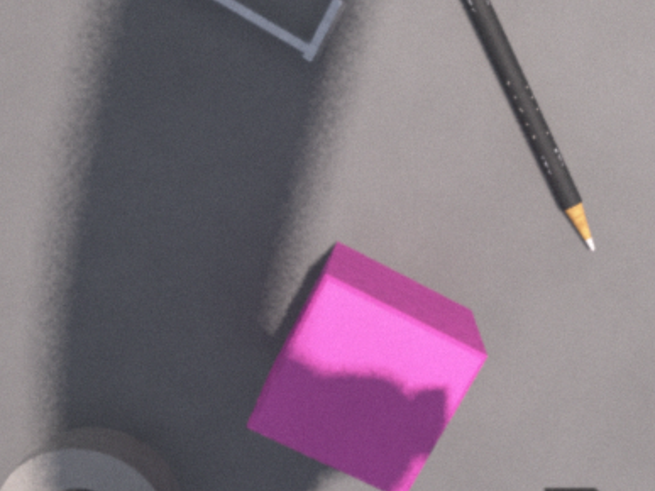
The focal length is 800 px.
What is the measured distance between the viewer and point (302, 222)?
289 millimetres

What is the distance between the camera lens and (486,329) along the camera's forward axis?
0.29 metres

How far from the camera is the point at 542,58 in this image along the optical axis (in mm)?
271

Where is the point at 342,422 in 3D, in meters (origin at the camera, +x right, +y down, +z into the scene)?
(0.005, 0.054, 0.243)

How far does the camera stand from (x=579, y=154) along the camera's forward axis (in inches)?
10.87

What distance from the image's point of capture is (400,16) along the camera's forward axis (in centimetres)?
27.3

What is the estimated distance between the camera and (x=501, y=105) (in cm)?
27.5

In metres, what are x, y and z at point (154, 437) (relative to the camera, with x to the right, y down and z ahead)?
(-0.065, 0.073, 0.309)

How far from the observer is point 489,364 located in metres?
0.29

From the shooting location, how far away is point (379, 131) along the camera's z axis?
280 mm
